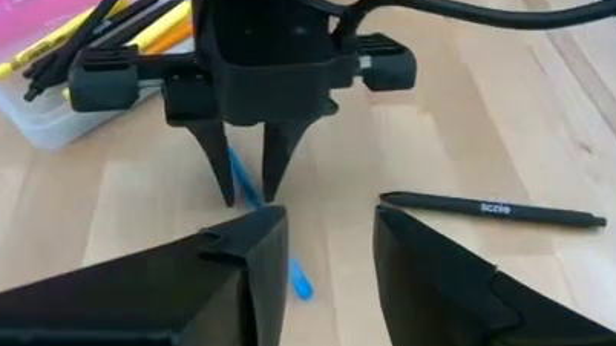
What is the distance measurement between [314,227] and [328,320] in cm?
5.9

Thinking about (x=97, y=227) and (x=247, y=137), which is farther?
(x=247, y=137)

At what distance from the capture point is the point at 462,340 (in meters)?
0.07

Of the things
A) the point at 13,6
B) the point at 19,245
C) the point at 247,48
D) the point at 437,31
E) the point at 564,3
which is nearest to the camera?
the point at 247,48

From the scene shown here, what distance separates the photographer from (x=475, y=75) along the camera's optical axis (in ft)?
1.39

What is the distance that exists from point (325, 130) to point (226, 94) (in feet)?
0.54

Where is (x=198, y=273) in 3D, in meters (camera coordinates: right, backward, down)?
(-0.014, -0.063, 0.013)

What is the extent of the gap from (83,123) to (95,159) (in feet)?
0.09

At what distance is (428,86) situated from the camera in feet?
1.34

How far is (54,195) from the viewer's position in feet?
0.98

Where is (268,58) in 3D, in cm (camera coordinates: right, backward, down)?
(-1.6, -19.9, -4.7)

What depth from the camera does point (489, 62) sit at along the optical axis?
0.44 metres

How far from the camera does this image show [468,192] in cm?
34.2

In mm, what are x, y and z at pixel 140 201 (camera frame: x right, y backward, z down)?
(-105, -303, 17)

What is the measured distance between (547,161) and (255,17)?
0.26 metres

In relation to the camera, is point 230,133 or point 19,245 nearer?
point 19,245

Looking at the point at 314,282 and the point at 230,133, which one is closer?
the point at 314,282

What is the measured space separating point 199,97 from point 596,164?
0.969ft

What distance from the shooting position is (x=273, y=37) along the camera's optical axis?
0.21 metres

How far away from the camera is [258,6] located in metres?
0.22

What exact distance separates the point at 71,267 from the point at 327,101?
6.77 inches

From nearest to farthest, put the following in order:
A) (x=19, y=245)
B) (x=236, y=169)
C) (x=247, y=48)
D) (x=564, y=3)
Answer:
(x=247, y=48) → (x=19, y=245) → (x=236, y=169) → (x=564, y=3)

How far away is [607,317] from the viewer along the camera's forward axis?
297 mm
